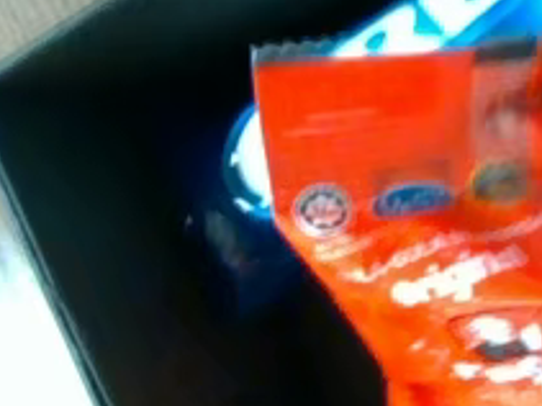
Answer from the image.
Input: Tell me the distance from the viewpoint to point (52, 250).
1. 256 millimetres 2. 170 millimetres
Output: 2
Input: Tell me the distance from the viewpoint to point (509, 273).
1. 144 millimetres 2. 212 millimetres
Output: 1
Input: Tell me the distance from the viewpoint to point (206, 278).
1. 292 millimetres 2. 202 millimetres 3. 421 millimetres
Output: 2
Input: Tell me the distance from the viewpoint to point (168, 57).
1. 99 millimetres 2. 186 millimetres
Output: 2
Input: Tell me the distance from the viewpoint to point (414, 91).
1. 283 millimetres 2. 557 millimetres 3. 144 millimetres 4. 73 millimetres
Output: 3
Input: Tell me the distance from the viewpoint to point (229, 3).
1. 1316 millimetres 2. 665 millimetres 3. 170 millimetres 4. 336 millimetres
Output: 3
